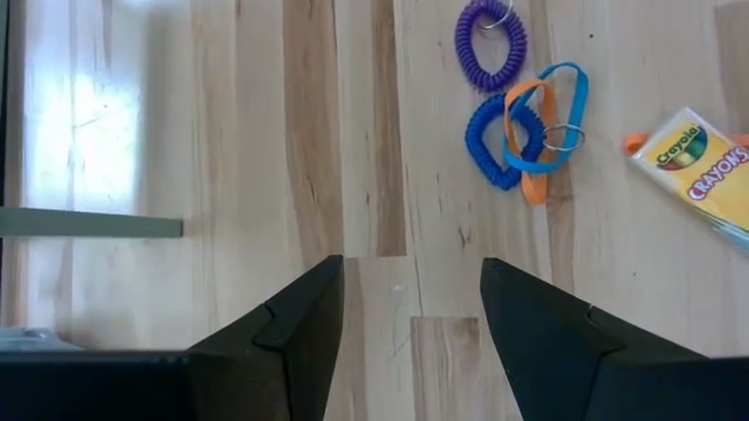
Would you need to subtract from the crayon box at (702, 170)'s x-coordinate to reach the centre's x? yes
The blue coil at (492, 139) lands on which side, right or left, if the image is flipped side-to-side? left
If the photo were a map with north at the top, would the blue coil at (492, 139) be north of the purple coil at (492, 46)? no
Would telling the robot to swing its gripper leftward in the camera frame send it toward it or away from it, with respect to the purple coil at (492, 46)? away from it
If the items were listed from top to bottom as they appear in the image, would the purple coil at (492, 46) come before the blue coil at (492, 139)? yes
